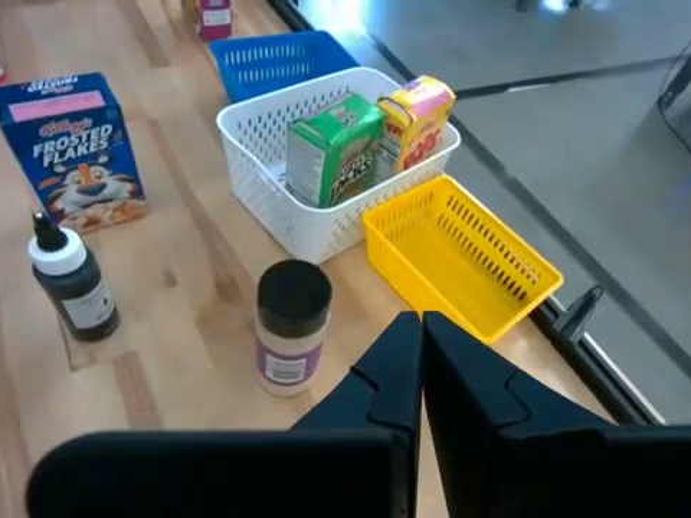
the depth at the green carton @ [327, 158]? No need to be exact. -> approx. 35 centimeters
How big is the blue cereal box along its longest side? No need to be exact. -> approx. 13 centimeters
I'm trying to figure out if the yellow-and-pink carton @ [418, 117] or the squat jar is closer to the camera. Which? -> the squat jar
